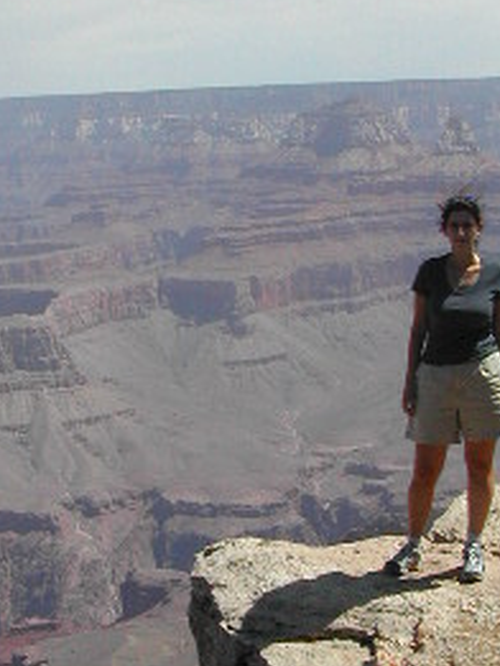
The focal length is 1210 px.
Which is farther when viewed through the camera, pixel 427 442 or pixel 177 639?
pixel 177 639

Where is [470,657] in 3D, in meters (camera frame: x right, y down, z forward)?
(1.38, 2.05, 7.62)

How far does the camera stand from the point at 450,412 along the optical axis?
8.87 meters

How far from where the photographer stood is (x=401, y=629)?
8240 mm

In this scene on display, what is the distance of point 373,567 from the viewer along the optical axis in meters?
9.83

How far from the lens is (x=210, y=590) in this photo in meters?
9.92

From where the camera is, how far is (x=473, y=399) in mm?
8728

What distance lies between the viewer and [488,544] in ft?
31.5

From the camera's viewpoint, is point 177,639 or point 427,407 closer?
point 427,407

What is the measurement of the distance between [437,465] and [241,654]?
6.69 ft

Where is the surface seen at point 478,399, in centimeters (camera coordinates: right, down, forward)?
(161, 48, 870)

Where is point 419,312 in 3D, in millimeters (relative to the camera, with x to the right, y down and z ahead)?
(1216, -134, 8879)

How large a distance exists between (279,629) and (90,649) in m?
65.6

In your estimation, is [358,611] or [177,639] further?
[177,639]

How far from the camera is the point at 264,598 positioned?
31.1 ft

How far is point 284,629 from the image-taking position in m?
8.90

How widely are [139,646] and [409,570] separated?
63.8 m

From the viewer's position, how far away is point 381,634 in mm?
8211

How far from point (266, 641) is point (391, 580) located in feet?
3.58

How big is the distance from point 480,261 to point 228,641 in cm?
341

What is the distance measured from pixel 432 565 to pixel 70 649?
6678cm
